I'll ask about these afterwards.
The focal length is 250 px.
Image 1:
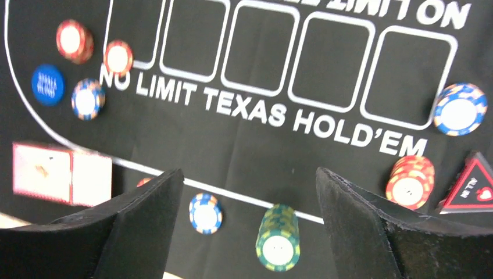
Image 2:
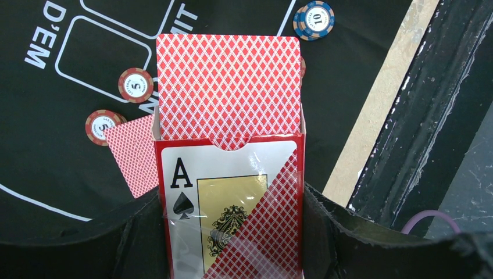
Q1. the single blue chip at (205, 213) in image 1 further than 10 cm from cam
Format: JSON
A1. {"answer": true}

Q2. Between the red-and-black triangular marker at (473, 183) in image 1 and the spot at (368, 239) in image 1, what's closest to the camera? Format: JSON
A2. {"answer": "spot at (368, 239) in image 1"}

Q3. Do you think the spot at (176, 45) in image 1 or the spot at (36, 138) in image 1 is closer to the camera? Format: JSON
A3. {"answer": "spot at (176, 45) in image 1"}

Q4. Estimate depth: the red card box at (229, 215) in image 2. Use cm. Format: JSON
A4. {"answer_cm": 11.0}

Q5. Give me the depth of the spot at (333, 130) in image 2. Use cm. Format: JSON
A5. {"answer_cm": 30.7}

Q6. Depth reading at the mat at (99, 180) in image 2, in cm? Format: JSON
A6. {"answer_cm": 29.5}

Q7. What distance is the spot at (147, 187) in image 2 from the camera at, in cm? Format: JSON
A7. {"answer_cm": 29.3}

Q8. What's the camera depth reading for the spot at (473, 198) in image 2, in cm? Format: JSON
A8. {"answer_cm": 31.9}

